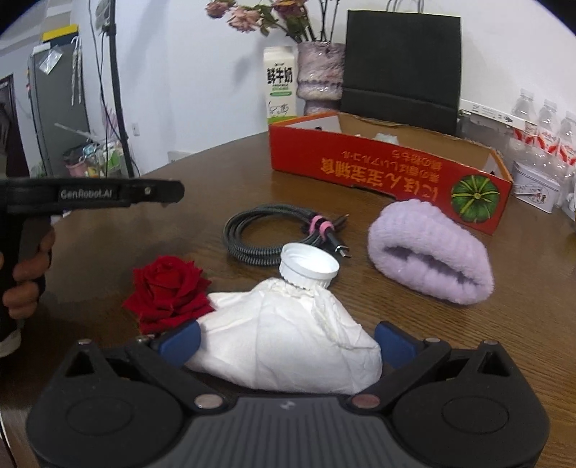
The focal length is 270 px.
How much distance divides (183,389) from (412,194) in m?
0.309

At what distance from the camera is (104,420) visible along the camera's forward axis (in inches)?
1.58

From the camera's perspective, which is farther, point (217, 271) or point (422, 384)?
point (217, 271)

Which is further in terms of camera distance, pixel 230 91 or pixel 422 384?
pixel 230 91

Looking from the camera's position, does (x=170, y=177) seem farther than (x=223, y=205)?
Yes

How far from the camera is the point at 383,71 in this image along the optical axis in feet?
1.385

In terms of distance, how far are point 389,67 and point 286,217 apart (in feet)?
1.399

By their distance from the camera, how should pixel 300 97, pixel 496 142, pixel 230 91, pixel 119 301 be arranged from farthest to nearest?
pixel 230 91, pixel 300 97, pixel 496 142, pixel 119 301

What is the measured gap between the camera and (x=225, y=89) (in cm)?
80.5

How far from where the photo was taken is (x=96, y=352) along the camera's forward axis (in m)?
0.067

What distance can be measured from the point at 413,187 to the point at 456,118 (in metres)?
0.270

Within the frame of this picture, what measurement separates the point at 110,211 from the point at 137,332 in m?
0.248

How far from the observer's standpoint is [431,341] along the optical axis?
0.289 feet

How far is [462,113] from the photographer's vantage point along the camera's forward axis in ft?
1.205

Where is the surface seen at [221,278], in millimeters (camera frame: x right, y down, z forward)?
(-52, 15, 202)

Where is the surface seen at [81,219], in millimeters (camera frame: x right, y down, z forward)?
(-309, -60, 307)

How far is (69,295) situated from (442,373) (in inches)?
11.00

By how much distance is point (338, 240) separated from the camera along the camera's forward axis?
21.0 cm

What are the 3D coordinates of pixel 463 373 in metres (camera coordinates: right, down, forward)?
(0.051, 0.033, 0.061)

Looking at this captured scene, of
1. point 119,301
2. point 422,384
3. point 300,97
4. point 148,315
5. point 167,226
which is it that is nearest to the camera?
point 422,384

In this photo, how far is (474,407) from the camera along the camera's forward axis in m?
0.045

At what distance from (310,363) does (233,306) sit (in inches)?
2.01

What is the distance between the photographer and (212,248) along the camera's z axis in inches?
9.27
